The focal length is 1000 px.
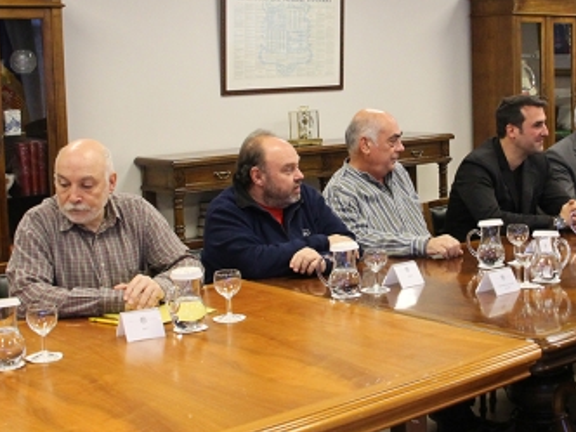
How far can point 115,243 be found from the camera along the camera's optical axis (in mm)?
3285

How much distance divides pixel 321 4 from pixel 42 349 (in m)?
4.71

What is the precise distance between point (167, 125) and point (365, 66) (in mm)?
1669

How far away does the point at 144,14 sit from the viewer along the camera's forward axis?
20.0 ft

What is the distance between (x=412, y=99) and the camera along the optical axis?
295 inches

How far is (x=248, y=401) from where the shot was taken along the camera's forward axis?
2.04 m

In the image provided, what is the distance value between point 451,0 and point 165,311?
546cm

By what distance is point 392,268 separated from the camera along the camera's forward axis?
3.21 meters

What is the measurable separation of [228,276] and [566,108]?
5816 millimetres

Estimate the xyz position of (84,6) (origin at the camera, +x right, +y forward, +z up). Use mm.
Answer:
(-1175, 5877, 1220)

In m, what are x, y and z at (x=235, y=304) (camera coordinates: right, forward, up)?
(-0.15, 2.98, -0.26)

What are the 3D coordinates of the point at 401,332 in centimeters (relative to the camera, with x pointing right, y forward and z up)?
(29, 251, -29)

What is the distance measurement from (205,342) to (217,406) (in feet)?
1.73

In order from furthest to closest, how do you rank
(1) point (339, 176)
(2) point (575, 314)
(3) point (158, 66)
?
1. (3) point (158, 66)
2. (1) point (339, 176)
3. (2) point (575, 314)

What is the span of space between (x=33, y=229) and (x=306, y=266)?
2.81ft

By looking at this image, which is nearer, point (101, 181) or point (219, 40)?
point (101, 181)

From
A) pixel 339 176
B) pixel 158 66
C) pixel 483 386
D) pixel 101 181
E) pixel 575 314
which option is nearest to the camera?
pixel 483 386

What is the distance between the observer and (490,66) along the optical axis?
7639mm

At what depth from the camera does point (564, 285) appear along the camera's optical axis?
10.1ft

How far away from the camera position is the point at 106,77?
599 centimetres

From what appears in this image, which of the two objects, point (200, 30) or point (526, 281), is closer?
point (526, 281)

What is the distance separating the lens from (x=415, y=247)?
3650 millimetres

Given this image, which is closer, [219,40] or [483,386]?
[483,386]
